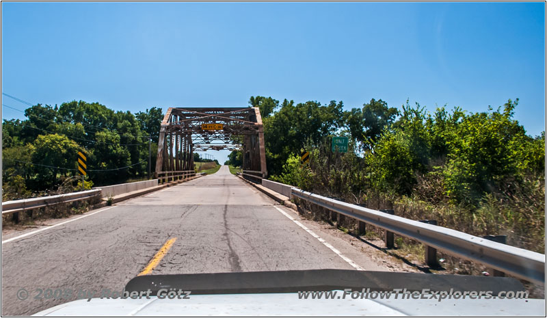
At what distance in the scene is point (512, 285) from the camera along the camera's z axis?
11.1ft

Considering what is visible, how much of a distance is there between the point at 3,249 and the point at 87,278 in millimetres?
2705

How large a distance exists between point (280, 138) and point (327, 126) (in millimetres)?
5860

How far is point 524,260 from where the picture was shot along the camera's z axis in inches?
132

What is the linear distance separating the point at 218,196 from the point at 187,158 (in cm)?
2928

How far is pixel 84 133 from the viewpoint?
61969 millimetres

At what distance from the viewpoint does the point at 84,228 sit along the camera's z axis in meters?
8.25

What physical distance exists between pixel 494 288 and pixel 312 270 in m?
1.62

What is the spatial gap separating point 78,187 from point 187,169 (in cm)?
3563

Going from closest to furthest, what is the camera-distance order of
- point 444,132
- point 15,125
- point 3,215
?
1. point 3,215
2. point 444,132
3. point 15,125

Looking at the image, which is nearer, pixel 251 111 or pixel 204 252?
pixel 204 252

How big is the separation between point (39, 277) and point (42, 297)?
0.81m

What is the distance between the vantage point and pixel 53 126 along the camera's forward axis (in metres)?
61.9

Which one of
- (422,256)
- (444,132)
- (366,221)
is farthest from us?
(444,132)

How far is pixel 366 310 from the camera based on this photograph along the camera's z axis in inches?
95.3

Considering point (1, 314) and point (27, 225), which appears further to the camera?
point (27, 225)

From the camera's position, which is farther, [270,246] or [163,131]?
[163,131]

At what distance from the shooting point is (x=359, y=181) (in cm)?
1113

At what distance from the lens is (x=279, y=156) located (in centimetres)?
4275

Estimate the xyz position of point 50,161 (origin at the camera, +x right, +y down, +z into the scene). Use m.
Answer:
(-31.42, 0.39, 52.69)

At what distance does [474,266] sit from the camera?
4719 millimetres

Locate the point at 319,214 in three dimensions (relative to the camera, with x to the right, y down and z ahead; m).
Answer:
(1.30, 1.56, 10.50)

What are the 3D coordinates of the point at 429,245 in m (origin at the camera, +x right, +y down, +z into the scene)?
(2.09, 1.17, 5.01)
